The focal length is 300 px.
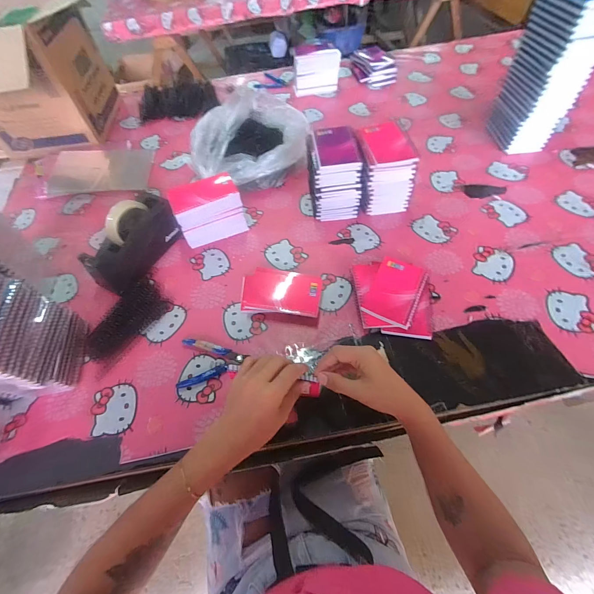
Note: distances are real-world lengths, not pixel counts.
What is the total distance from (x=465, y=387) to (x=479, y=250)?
0.292 m

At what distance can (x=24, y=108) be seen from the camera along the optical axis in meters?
0.777

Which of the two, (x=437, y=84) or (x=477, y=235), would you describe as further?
(x=437, y=84)

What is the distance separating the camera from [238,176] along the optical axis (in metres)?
0.700

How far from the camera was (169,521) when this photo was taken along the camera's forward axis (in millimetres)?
340

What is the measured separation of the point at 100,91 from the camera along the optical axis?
90.2 cm

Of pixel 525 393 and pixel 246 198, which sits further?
pixel 246 198

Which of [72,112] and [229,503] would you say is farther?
[72,112]

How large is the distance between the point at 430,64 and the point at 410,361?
1.150 m

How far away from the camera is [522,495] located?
1.174 m

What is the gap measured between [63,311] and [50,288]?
0.545 feet

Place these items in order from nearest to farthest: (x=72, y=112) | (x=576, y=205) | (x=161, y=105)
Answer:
(x=576, y=205) → (x=72, y=112) → (x=161, y=105)

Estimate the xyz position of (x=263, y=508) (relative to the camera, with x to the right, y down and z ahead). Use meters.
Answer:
(-0.061, 0.369, 0.534)

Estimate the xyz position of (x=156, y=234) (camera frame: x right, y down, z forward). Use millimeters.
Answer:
(-295, -130, 618)

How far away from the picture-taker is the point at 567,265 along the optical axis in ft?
1.981

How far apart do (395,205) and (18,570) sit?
1.803 m

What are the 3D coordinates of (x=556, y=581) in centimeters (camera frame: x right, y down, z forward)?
(88.1, 97.2, 109.7)

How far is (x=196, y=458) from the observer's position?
1.185ft

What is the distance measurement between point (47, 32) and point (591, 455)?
7.493 ft

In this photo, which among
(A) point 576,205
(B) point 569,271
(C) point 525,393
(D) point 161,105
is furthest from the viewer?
(D) point 161,105

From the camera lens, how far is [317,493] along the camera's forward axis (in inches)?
21.09

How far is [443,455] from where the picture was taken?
383 mm

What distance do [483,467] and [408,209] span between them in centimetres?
103.6
